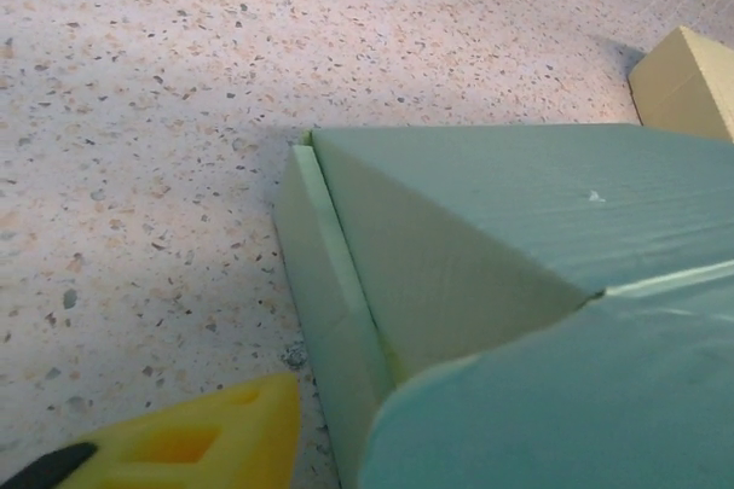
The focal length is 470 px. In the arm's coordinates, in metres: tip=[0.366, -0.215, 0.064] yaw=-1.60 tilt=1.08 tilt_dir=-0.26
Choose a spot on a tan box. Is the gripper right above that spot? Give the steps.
Tan box: pixel (694, 86)
Spot straight below the gripper: (393, 400)
Offset right in the image ≈ 0.176 m
Offset up in the image ≈ 0.175 m
Image right, in the arm's axes = (cos(yaw), sin(yaw)) = (cos(-1.60), sin(-1.60)) = (-0.029, -1.000)
Image up, in the arm's axes = (-sin(yaw), cos(yaw)) = (1.000, -0.029)
Move = offset right × image right + offset up × image up = 0.176 × (-0.029, -1.000) + 0.175 × (1.000, -0.029) = (0.170, -0.181) m
Target = tip + move = (0.366, -0.215) + (0.170, -0.181) = (0.536, -0.396) m
Length of the move = √(0.170² + (-0.181)²) = 0.248 m
Lined up (within 0.02 m)? 0.248 ≥ 0.02, so no
